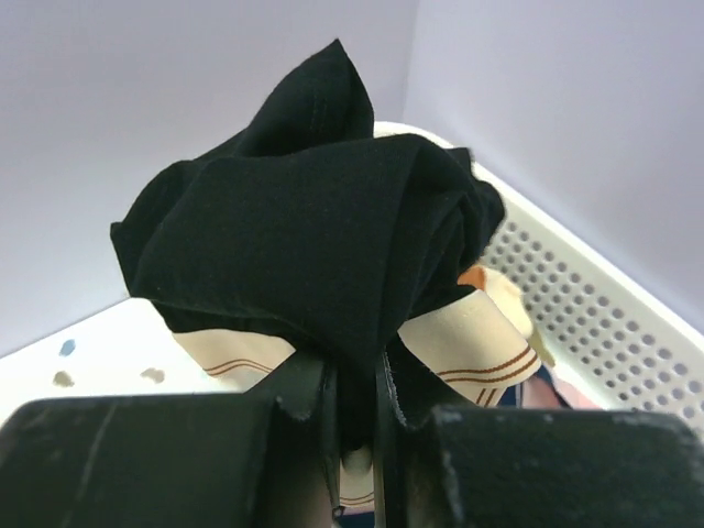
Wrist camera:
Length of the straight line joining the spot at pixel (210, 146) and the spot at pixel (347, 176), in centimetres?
About 24.3 cm

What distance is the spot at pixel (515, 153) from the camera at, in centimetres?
About 32.1 cm

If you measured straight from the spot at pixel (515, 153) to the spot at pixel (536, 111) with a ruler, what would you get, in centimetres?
About 3.6 cm

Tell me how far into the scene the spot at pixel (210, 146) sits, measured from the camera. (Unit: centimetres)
About 31.4 cm

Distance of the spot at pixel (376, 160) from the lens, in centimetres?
About 10.5 cm

